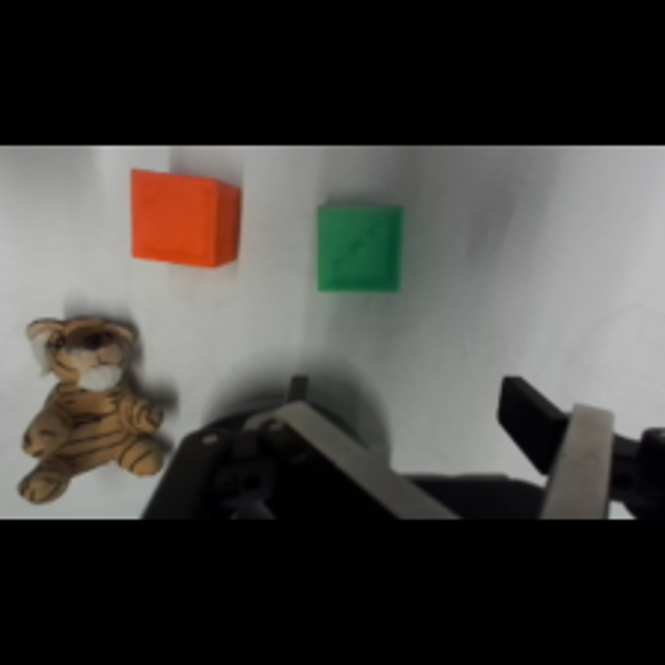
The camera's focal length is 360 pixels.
**Is the small bright green cube at x=360, y=247 too wide to grasp if the fingers open to 60 millimeters?**
nope

**Going from the small red-orange cube at x=185, y=218 to the small bright green cube at x=360, y=247, what are the camera-frame left/right, up/down and forward/back distances? In mm, please. A rough figure will do.**
108 millimeters right, 18 millimeters down, 0 millimeters back

**The small striped tiger soft toy is the target. Which way does the small bright green cube at x=360, y=247 have to move in the image to reach it, right or left?**
left

